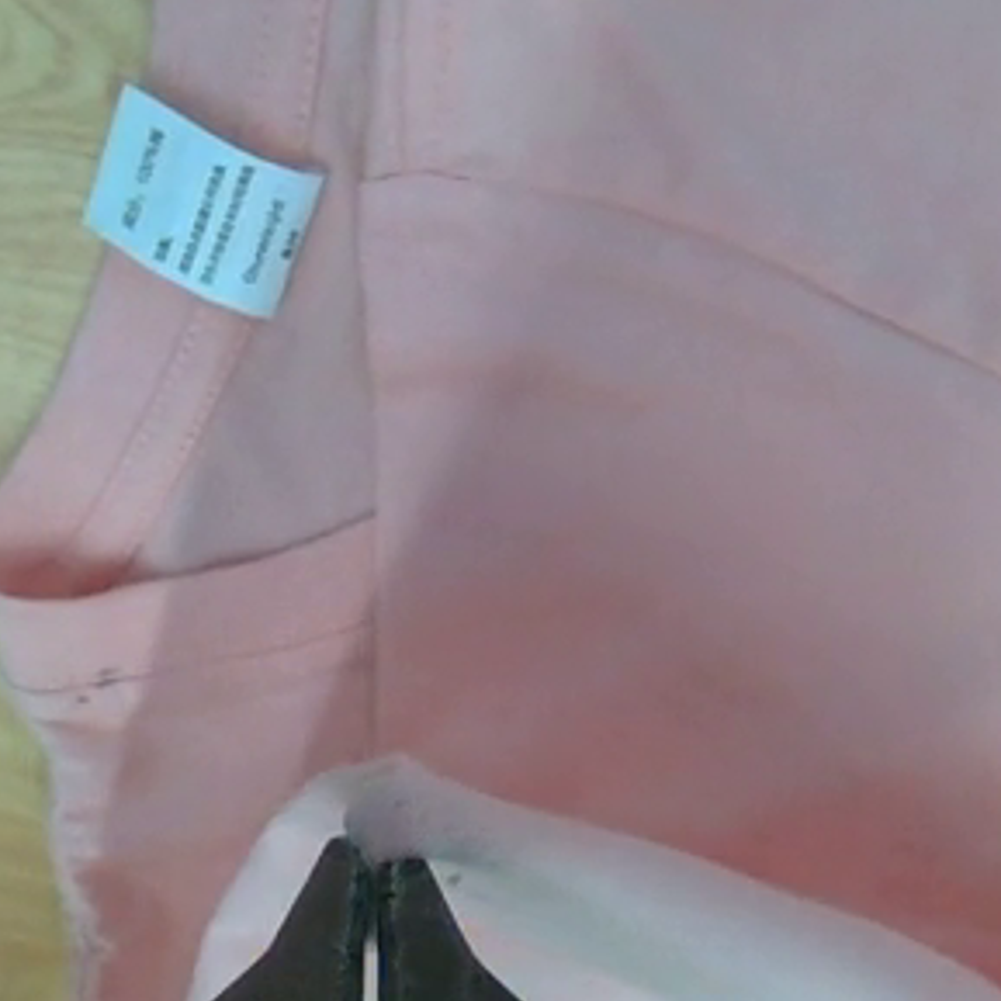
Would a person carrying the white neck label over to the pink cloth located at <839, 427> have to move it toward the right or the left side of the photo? right
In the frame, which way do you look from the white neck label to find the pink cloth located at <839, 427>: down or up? down
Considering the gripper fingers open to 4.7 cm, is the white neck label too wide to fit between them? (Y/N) N
